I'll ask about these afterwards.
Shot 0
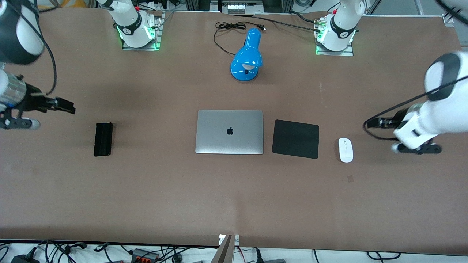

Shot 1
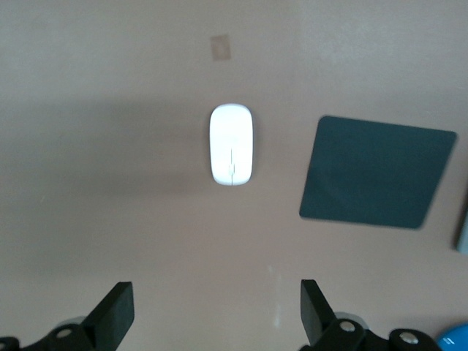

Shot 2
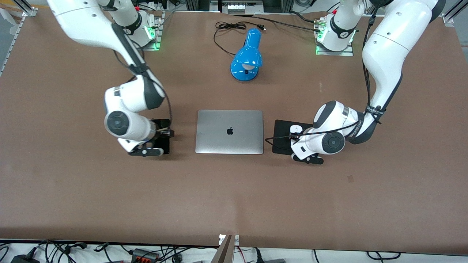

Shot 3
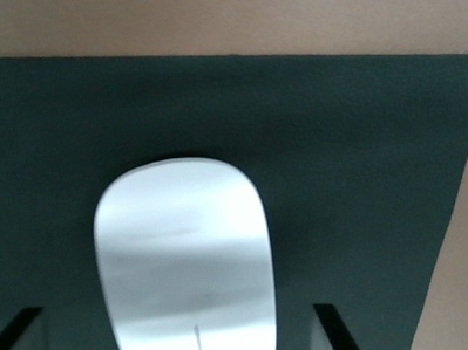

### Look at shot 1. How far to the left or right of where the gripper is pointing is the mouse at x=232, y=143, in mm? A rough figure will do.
4mm to the right or so.

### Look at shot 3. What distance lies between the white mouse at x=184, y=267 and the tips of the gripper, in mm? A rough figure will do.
Around 24mm to the white mouse at x=184, y=267.

